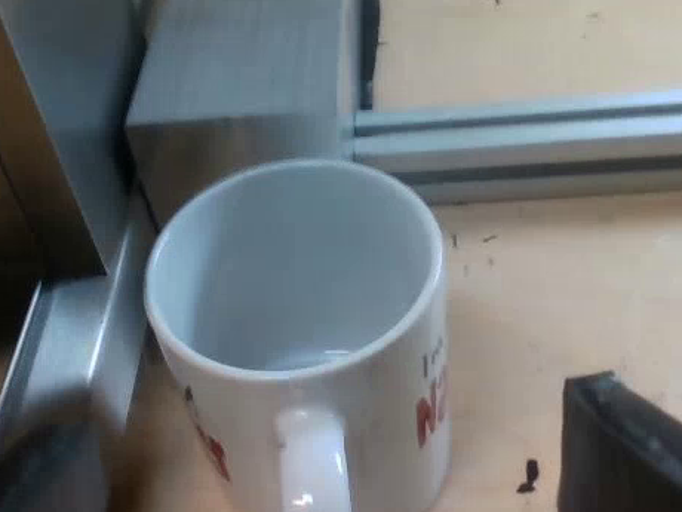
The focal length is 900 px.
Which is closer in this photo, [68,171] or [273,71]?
[68,171]

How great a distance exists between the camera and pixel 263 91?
1.058ft

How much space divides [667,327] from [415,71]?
0.190 meters

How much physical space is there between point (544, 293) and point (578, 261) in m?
0.021

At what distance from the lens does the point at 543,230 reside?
373 mm

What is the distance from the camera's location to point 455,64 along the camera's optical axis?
46.0cm

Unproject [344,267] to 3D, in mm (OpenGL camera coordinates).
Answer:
(1, -4, -290)

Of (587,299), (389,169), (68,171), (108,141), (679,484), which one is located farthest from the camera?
(389,169)

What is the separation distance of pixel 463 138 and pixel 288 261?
4.58 inches

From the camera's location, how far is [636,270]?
1.161 feet

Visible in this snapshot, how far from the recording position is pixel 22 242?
0.973 feet

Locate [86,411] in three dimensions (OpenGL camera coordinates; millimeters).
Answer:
(-77, -47, -272)

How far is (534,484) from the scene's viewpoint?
0.974ft

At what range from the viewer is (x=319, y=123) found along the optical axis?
1.035ft

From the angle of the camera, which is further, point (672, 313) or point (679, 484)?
point (672, 313)

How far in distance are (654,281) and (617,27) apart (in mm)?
171

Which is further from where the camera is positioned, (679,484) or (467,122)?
(467,122)

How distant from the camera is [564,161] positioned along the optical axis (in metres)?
0.372

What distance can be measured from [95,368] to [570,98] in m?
0.223

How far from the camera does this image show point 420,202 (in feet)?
0.826

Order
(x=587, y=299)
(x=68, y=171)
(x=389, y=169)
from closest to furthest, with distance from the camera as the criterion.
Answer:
(x=68, y=171) < (x=587, y=299) < (x=389, y=169)

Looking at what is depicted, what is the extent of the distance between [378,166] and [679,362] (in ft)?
0.448

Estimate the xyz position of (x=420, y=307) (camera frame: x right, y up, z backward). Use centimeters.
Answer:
(2.0, -1.3, -22.8)
